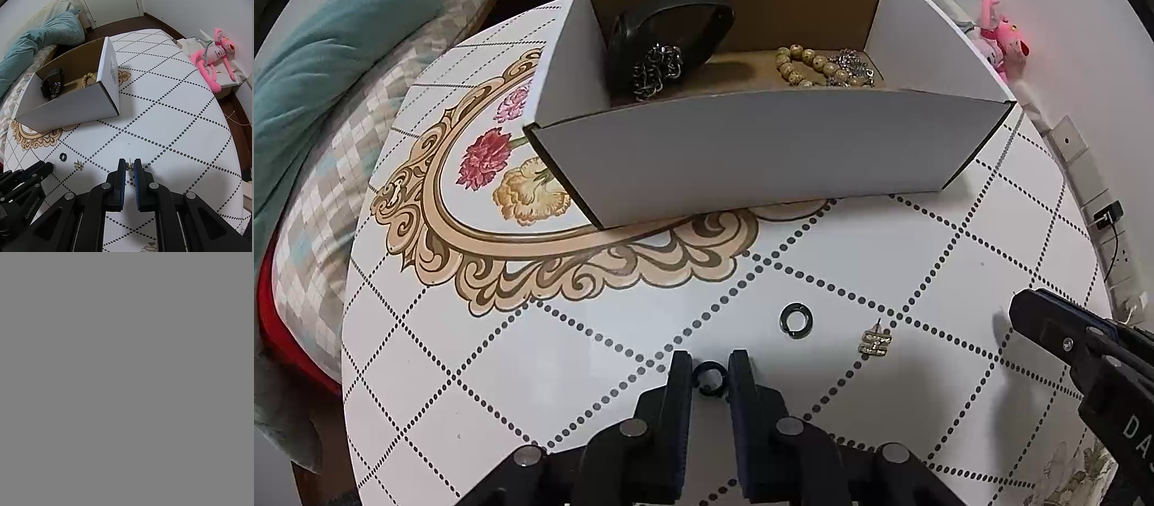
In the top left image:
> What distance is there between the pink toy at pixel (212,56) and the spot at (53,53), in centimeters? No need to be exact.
Looks like 105cm.
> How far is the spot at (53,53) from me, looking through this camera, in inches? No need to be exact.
Depth: 26in.
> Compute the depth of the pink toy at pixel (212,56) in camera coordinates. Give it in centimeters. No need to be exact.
The camera is 43cm from the pink toy at pixel (212,56).
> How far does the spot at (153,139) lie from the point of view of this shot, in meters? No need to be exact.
It's roughly 0.15m from the lens.
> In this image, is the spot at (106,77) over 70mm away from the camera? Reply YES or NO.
YES
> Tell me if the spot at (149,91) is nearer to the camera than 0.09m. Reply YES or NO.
NO
